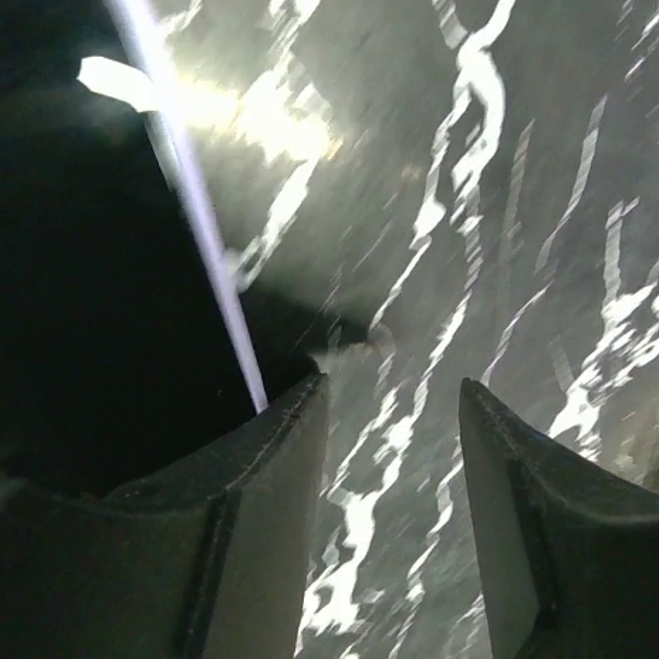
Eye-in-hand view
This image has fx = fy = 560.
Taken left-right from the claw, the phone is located 2.3 inches left.
